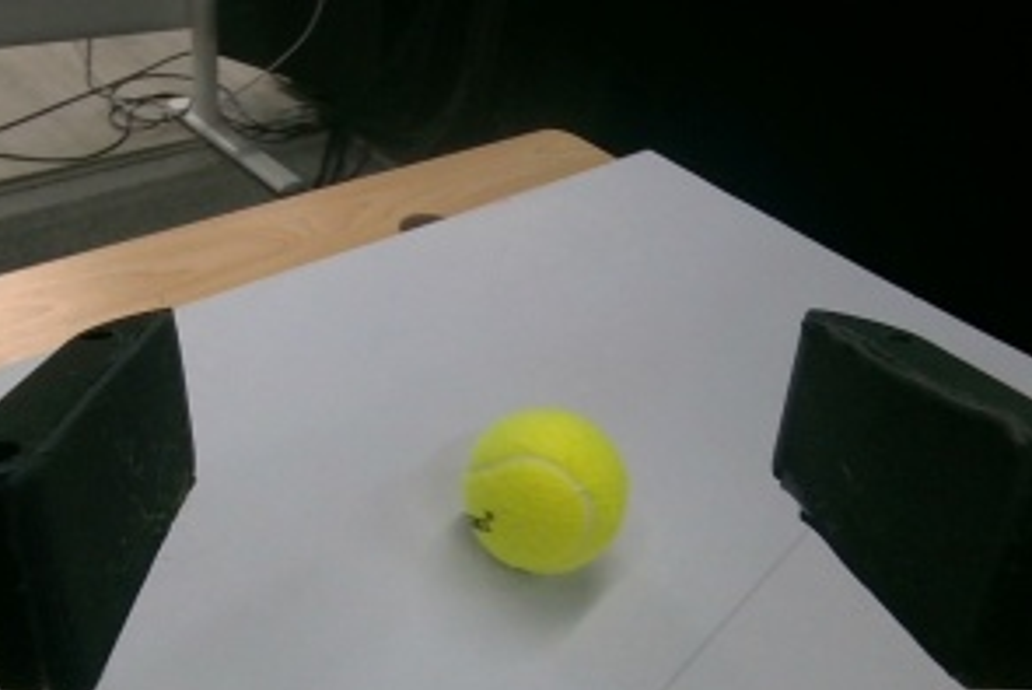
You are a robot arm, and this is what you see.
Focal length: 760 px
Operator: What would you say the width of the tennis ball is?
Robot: around 62 mm
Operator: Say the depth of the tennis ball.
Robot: around 283 mm
